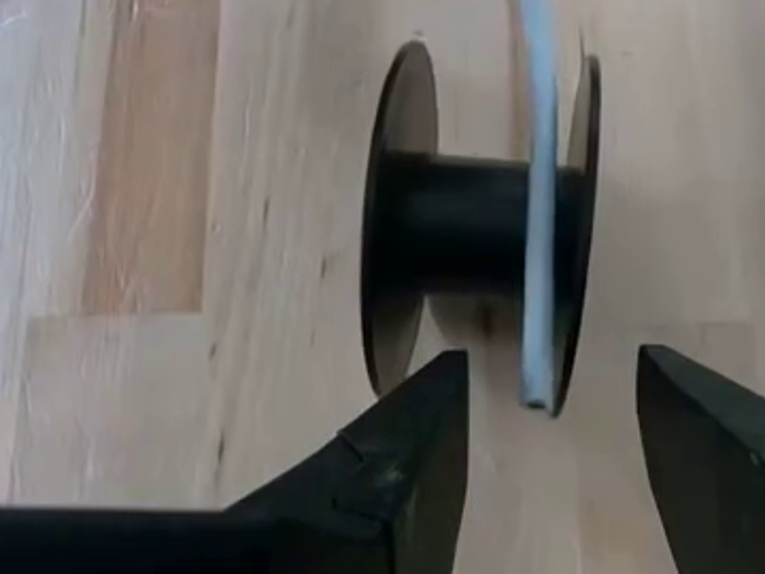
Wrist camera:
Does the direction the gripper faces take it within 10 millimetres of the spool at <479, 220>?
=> no
